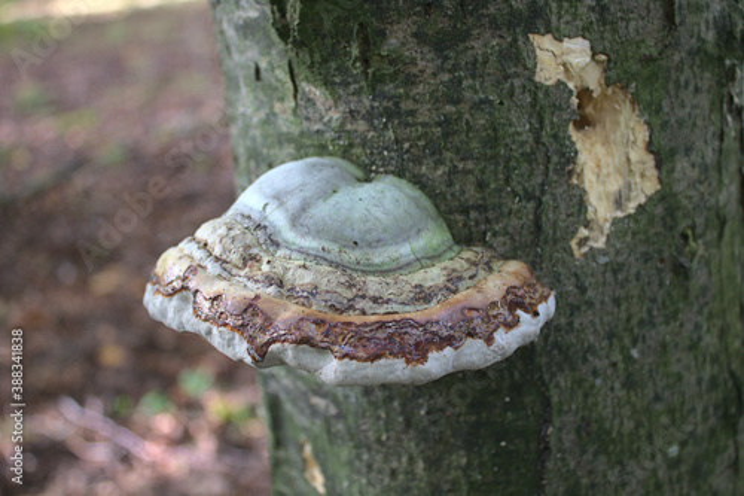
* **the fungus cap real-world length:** 19 cm
